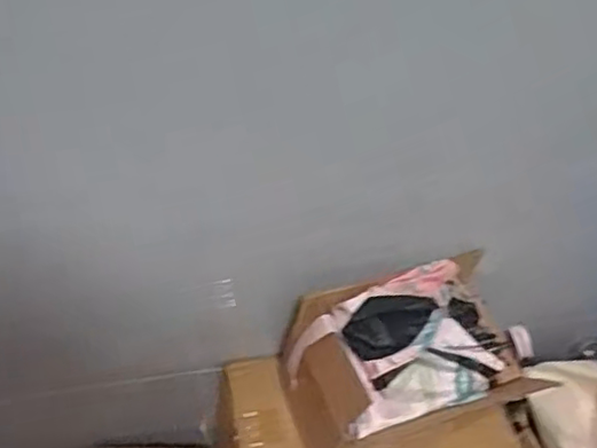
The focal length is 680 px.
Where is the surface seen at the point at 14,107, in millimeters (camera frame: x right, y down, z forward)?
(-193, -80, 449)

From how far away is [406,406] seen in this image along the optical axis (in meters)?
0.704

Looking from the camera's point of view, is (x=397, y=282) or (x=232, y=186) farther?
(x=397, y=282)

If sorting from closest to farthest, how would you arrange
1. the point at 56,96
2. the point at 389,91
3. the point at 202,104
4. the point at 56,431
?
the point at 56,96 < the point at 202,104 < the point at 389,91 < the point at 56,431

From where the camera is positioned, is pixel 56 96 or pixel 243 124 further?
pixel 243 124

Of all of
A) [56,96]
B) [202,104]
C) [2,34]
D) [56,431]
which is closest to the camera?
[2,34]

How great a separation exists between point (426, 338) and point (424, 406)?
0.069 m

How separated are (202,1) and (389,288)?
41.9 cm

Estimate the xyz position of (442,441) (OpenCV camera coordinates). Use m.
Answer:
(0.173, 0.262, 0.848)

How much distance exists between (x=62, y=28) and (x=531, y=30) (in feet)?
1.198

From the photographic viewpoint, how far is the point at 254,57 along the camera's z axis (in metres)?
0.474

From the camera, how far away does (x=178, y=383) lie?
36.02 inches

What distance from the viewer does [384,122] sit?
57.9 cm

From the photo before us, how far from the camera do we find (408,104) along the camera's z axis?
0.571 m

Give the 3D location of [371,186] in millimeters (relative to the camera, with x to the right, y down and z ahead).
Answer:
(69, -36, 654)

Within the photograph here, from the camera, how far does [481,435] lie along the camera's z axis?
849mm

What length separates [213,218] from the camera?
0.641 meters

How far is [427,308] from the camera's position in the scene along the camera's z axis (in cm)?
74.3

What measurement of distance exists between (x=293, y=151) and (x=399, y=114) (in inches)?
3.67

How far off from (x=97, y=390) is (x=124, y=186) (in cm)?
42.8

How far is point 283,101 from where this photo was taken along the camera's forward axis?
1.721ft

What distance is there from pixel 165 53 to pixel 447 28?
0.706 ft

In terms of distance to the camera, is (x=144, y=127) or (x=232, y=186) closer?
(x=144, y=127)
